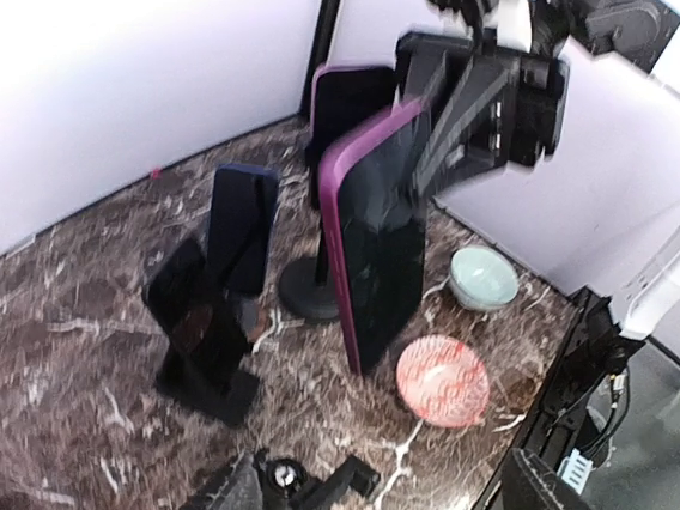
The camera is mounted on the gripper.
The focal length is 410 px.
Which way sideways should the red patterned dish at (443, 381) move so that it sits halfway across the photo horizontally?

Left

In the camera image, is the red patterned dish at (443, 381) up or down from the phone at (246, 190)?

Down

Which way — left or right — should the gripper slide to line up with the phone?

Left

